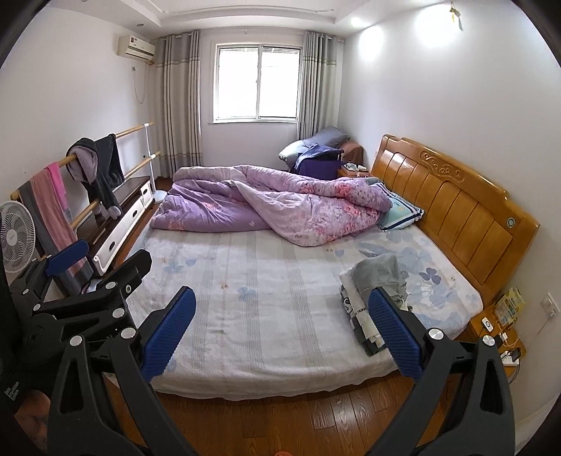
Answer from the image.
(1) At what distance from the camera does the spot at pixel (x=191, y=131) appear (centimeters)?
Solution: 292.9
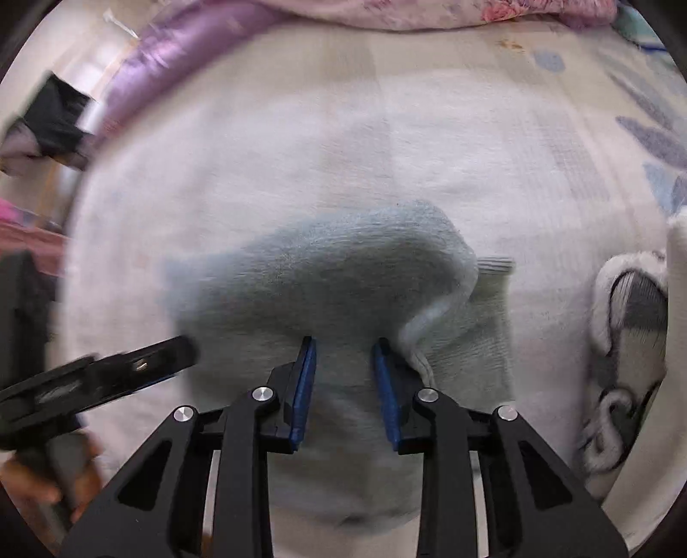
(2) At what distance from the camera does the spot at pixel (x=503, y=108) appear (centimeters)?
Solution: 19.5
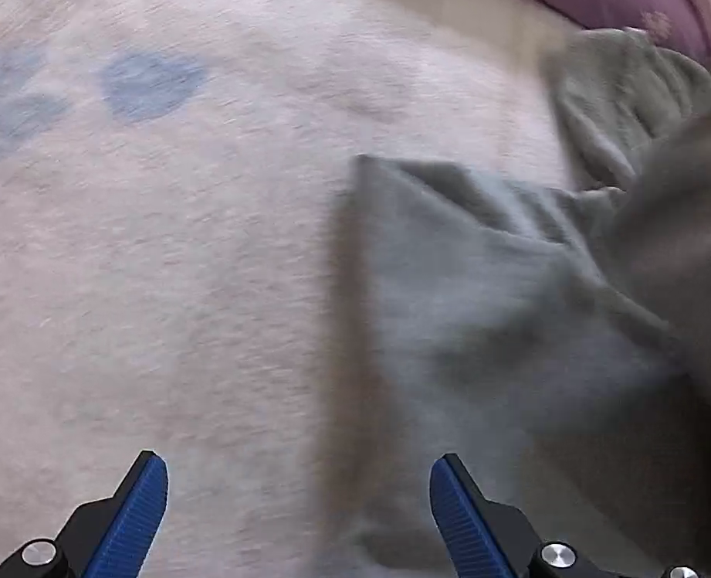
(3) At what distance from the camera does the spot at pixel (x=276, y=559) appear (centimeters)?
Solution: 15.3
